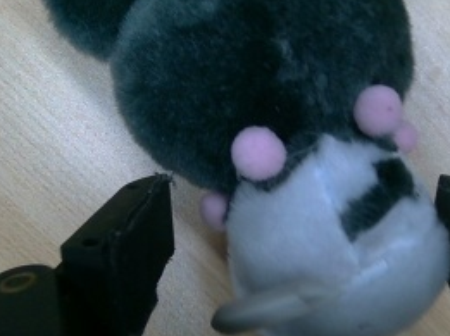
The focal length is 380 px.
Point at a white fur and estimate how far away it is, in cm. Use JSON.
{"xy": [292, 248], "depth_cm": 7.0}
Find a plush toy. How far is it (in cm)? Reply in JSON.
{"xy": [261, 64], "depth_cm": 7.2}
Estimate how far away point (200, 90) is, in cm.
7.5
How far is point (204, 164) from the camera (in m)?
0.080
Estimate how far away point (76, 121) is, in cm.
12.2
